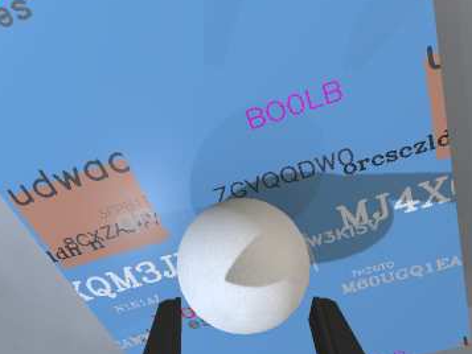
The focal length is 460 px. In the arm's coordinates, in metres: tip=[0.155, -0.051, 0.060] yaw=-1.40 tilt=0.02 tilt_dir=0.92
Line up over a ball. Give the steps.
Ball: pixel (243, 266)
Where the gripper would land: (241, 262)
Offset right in the image ≈ 0.001 m
Offset up in the image ≈ -0.001 m
Image right, in the arm's axes = (cos(yaw), sin(yaw)) = (cos(-1.40), sin(-1.40)) = (0.170, -0.985)
Image up, in the arm's axes = (-sin(yaw), cos(yaw)) = (0.985, 0.170)
Move = offset right × image right + offset up × image up = 0.001 × (0.170, -0.985) + (-0.001) × (0.985, 0.170) = (-0.001, -0.001) m
Goal = tip + move = (0.155, -0.051) + (-0.001, -0.001) = (0.154, -0.052) m
Length of the move = √((-0.001)² + (-0.001)²) = 0.001 m
Lined up to begin with (within 0.02 m)? 0.001 < 0.02, so yes
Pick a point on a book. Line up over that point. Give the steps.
Book: pixel (204, 105)
Where the gripper would land: (241, 262)
Offset right in the image ≈ -0.011 m
Offset up in the image ≈ 0.031 m
Image right, in the arm's axes = (cos(yaw), sin(yaw)) = (cos(-1.40), sin(-1.40)) = (0.170, -0.985)
Image up, in the arm's axes = (-sin(yaw), cos(yaw)) = (0.985, 0.170)
Move = offset right × image right + offset up × image up = -0.011 × (0.170, -0.985) + 0.031 × (0.985, 0.170) = (0.029, 0.016) m
Goal = tip + move = (0.155, -0.051) + (0.029, 0.016) = (0.184, -0.035) m
Length of the move = √(0.029² + 0.016²) = 0.033 m
Lined up to begin with (within 0.02 m)? 0.033 ≥ 0.02, so no
